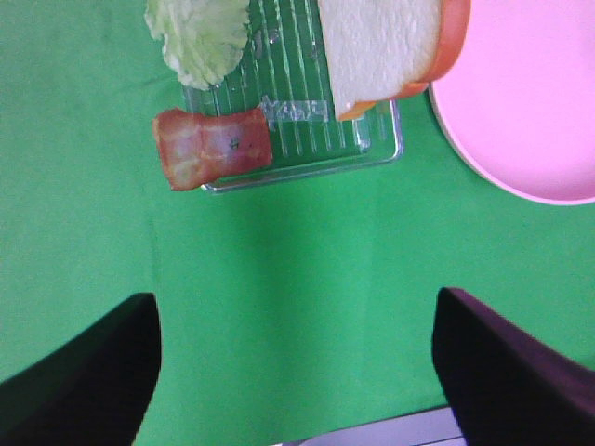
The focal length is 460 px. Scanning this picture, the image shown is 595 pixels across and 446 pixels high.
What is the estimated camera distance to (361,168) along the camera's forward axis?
1.141ft

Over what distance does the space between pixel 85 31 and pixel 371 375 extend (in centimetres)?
32.9

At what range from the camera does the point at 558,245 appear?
1.226 feet

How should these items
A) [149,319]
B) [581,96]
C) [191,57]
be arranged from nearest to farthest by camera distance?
[149,319] → [191,57] → [581,96]

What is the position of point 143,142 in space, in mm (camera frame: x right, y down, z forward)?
(-108, -43, 327)

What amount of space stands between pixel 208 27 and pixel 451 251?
24.7 centimetres

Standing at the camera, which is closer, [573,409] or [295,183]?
[573,409]

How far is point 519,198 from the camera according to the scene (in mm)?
366

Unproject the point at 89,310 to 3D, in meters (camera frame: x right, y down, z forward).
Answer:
(-0.149, 0.078, 0.334)

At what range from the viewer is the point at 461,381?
105 millimetres

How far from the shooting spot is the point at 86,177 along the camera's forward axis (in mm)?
325

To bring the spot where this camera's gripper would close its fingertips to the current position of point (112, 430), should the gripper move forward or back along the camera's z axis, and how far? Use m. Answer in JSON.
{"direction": "back", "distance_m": 0.029}

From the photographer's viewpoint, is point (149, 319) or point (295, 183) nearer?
point (149, 319)

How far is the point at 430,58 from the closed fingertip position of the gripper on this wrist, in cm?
15.7

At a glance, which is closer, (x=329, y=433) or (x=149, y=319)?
(x=149, y=319)

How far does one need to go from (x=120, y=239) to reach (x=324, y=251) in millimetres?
150

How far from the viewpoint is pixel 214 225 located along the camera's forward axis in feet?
1.111

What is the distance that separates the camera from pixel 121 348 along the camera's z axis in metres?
0.096

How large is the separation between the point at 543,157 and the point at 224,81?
0.251 m

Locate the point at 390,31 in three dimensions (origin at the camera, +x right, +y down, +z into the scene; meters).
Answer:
(0.050, -0.092, 0.248)

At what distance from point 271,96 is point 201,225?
0.353ft

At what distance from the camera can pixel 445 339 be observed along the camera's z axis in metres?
0.113

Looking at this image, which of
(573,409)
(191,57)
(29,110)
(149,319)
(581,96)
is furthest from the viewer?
(581,96)

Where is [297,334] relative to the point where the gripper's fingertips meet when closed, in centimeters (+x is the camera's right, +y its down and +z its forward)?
(0.2, 7.0, 23.3)

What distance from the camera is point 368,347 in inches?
14.27

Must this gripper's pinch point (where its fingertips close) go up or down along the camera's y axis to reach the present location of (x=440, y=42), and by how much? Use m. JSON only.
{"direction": "up", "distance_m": 0.106}

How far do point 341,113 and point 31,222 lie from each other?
0.230 metres
